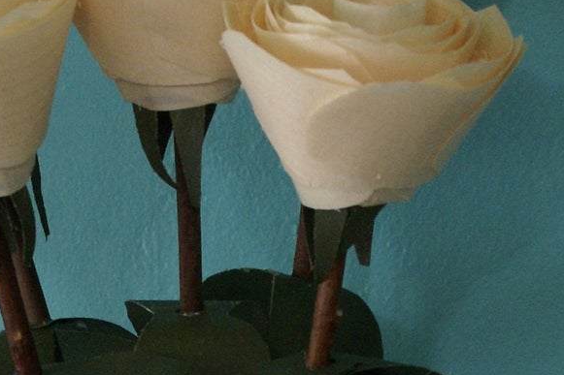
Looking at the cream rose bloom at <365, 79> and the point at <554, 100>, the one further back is the point at <554, 100>.
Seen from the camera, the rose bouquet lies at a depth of 0.57 m.
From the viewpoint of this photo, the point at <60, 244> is 0.68 m away.
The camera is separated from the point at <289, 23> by 0.51 m.
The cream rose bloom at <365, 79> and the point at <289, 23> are 0.02 m apart.
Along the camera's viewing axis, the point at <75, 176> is 0.68 m out.
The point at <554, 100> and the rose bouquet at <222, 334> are 0.14 m apart.
